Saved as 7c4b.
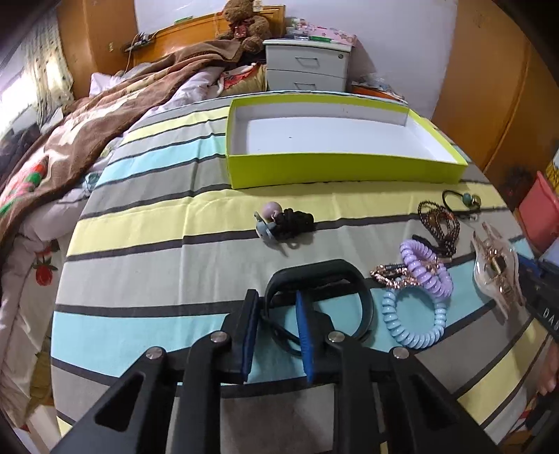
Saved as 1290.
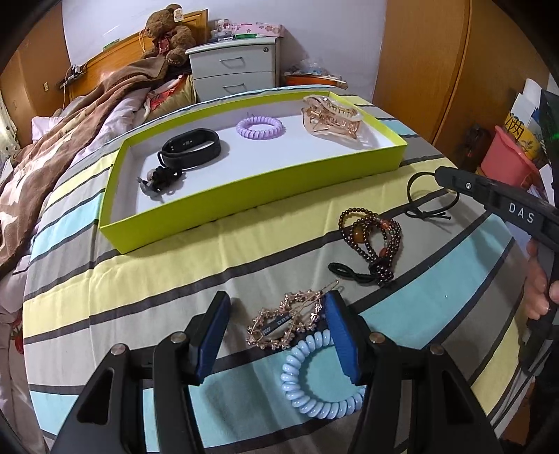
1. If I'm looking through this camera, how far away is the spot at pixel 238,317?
about 0.119 meters
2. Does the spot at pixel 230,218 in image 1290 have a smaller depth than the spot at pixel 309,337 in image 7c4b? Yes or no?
no
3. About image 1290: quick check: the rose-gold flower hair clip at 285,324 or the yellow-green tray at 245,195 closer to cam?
the rose-gold flower hair clip
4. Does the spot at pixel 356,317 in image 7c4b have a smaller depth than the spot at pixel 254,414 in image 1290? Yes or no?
no
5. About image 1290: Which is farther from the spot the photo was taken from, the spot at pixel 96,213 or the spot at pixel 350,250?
the spot at pixel 96,213
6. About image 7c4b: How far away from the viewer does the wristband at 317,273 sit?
about 0.123 meters
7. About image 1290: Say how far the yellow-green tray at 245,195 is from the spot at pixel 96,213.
about 0.167 meters
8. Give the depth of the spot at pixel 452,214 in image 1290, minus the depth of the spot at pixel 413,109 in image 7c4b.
-0.863 meters
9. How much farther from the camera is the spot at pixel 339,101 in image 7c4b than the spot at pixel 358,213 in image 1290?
0.088 meters
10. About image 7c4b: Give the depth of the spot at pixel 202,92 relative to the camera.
about 0.555 meters
